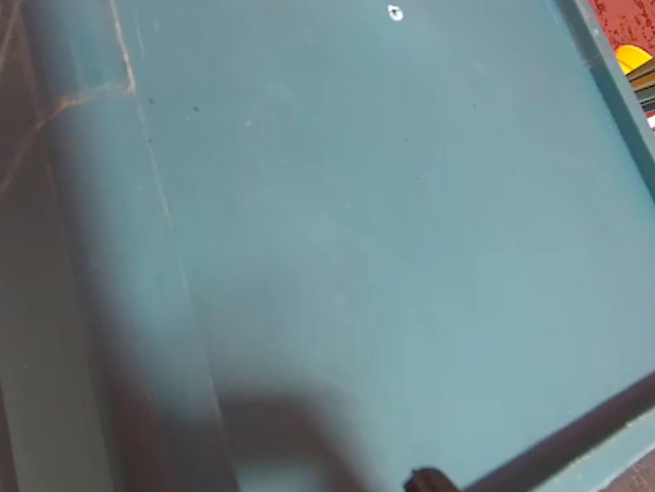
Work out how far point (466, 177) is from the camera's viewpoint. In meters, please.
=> 0.156 meters
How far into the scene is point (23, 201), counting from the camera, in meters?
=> 0.103 meters
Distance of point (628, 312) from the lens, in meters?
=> 0.182 meters
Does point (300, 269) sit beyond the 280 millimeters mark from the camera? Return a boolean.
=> false
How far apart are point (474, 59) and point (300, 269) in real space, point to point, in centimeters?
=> 8.9 centimeters
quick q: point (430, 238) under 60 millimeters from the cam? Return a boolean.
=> false
